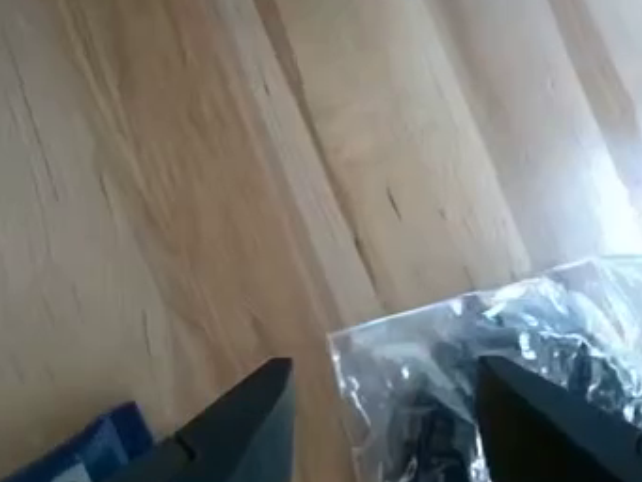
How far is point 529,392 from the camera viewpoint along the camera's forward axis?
8.6 cm

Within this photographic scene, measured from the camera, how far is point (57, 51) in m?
0.120

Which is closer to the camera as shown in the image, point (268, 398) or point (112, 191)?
point (268, 398)

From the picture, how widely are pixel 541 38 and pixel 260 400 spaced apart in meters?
0.140

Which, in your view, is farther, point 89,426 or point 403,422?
point 403,422

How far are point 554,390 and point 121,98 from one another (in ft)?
0.314

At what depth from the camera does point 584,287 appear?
6.49 inches

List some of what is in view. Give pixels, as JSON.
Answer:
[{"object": "clear bag", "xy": [441, 462]}]

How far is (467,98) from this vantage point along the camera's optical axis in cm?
15.9

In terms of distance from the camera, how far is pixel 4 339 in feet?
0.350

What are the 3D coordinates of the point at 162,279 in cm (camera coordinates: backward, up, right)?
(-12.0, -0.8, -3.1)

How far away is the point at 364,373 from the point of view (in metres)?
0.133

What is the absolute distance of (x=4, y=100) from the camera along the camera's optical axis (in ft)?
0.375

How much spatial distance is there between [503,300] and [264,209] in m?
0.066

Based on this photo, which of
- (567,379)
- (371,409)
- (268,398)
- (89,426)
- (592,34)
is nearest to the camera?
(268,398)

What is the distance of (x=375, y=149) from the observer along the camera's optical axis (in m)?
0.145

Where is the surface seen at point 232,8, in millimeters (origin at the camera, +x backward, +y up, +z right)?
(-137, 51, -19)
